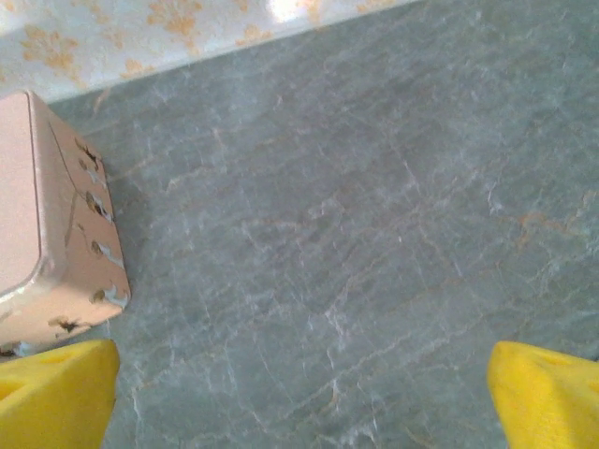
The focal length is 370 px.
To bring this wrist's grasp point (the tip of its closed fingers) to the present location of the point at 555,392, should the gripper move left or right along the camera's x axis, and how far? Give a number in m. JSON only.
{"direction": "right", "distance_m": 0.049}

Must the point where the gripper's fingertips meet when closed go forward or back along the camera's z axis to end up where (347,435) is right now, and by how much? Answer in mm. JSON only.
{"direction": "forward", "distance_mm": 125}

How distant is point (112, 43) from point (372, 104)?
0.962 ft

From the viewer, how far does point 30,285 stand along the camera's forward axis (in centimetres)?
20.5

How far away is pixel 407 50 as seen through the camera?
0.35 meters

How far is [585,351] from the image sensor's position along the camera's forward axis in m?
0.22

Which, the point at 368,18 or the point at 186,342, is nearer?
the point at 186,342

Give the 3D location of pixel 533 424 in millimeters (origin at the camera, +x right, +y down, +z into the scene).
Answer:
(49, 43, 77)

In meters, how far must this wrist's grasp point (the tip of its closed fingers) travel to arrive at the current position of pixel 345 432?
0.16

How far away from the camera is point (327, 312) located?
0.829 ft

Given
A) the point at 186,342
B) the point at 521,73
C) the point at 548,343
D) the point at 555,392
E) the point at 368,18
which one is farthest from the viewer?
the point at 368,18

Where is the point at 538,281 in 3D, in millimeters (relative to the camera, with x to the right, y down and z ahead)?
(154, 39, 237)

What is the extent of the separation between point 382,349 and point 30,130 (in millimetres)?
291

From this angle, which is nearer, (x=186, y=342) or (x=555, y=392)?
(x=555, y=392)

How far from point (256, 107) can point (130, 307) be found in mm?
208

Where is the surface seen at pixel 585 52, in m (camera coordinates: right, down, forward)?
(0.241, -0.144, 0.310)

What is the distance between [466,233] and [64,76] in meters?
0.46

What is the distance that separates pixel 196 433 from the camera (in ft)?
0.77

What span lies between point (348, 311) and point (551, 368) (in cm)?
17.9

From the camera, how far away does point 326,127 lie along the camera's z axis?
12.74 inches

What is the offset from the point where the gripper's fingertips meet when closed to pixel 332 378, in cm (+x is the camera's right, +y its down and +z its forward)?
(1.8, 6.5, 14.0)

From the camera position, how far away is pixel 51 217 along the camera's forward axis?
228mm

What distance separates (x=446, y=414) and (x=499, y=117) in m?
0.23

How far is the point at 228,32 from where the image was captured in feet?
1.34

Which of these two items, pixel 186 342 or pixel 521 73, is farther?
pixel 521 73

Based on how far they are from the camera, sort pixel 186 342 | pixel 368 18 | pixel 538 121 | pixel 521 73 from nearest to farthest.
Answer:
pixel 186 342 < pixel 538 121 < pixel 521 73 < pixel 368 18

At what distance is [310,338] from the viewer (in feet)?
0.81
